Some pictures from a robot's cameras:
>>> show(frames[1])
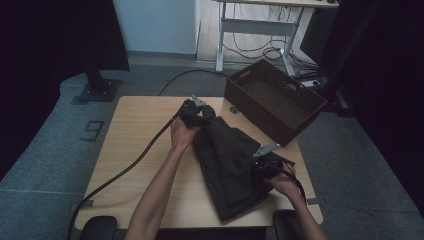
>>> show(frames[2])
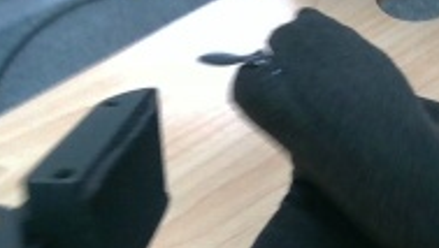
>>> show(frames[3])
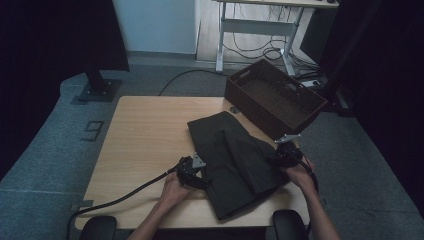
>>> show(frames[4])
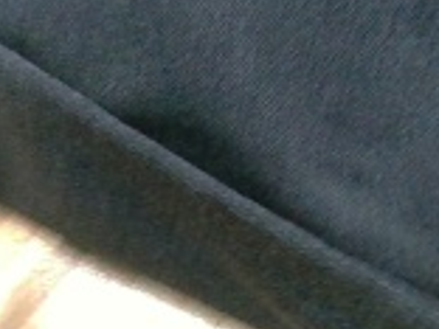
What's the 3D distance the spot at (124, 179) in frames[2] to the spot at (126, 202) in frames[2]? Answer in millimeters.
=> around 4 mm
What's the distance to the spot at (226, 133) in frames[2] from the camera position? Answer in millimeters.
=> around 272 mm
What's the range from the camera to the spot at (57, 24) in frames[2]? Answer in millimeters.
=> around 1468 mm
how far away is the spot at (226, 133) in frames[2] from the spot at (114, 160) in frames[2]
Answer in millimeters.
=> around 189 mm
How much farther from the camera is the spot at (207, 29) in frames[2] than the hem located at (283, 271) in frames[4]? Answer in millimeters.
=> 229 mm
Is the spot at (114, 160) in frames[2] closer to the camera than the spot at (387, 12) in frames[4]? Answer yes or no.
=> yes
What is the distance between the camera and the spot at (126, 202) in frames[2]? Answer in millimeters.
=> around 88 mm
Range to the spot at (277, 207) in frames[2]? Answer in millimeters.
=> around 236 mm
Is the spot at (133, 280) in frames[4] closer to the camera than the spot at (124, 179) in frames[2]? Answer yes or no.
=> no
